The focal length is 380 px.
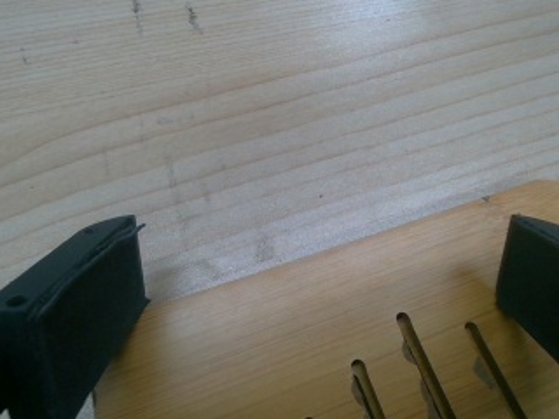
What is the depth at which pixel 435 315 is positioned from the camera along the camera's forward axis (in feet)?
0.313

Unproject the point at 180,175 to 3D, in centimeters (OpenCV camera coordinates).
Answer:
(-3.1, -1.1, 11.9)

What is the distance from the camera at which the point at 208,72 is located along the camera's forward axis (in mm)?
138

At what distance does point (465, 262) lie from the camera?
0.334ft

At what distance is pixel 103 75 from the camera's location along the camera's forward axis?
0.135 m

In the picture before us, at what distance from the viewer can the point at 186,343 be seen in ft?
0.297

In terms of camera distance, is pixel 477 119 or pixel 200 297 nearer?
pixel 200 297

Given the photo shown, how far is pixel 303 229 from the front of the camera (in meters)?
0.114

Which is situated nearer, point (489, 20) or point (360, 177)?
point (360, 177)

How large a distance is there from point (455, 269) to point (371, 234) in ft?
0.081

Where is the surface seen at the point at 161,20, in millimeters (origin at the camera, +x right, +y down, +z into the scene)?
(-47, -75, 149)

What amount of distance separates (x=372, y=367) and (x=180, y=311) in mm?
48

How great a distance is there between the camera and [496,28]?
0.154 m

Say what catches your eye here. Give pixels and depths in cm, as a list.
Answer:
- slotted wooden board (301,348): 9.1 cm

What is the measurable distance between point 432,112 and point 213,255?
0.091m

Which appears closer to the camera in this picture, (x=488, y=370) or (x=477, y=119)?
(x=488, y=370)

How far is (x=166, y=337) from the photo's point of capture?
9.1cm
